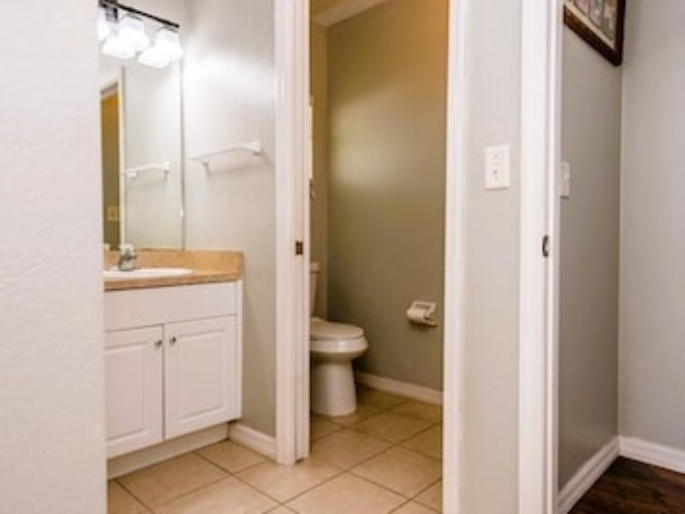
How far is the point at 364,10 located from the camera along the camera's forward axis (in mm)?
2960

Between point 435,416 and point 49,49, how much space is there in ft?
7.43

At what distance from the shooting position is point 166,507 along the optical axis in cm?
166

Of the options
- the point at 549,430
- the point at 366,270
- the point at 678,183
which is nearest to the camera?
the point at 549,430

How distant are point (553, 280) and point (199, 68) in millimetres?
1970

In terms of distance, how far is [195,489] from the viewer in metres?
1.77

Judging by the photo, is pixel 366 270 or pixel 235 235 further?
pixel 366 270

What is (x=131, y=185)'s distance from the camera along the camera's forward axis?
238 cm

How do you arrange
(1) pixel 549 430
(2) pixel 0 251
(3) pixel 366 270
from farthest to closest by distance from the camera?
(3) pixel 366 270
(1) pixel 549 430
(2) pixel 0 251

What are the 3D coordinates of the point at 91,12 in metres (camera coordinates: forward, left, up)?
(0.83, 0.44, 0.43)

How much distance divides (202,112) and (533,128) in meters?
1.68

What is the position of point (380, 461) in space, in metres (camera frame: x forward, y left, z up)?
(1.95, -0.17, -0.85)

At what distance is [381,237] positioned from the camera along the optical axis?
9.51 ft

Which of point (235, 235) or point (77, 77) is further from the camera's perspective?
point (235, 235)

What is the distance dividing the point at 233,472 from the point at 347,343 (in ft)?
2.61

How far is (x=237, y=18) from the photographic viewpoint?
2.09m

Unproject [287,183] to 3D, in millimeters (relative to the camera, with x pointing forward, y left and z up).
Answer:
(1878, 213, 299)

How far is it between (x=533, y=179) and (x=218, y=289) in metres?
1.42

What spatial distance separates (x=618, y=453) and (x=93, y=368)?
2059 millimetres

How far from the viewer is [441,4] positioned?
2.57m

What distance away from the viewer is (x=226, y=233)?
7.24ft

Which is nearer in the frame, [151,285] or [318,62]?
[151,285]

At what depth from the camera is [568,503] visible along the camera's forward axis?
5.15 ft
